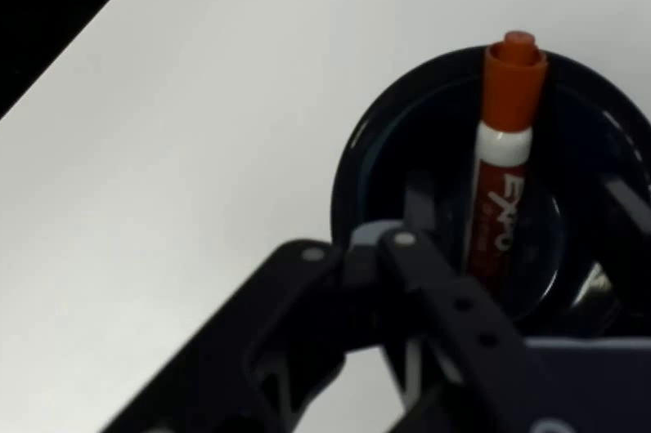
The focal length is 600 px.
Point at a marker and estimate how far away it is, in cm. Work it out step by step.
Location: (516, 62)
Endpoints: (475, 156), (525, 165)
Size in pixels = sqrt((525 - 475)^2 + (165 - 156)^2) = 51 px
True size ≈ 1.5 cm
Depth = focal length * true size / size in pixels = 600 * 1.5 / 51 = 17.6 cm
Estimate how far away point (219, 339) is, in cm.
9.4
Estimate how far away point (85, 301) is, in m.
0.252
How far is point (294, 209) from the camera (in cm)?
26.3
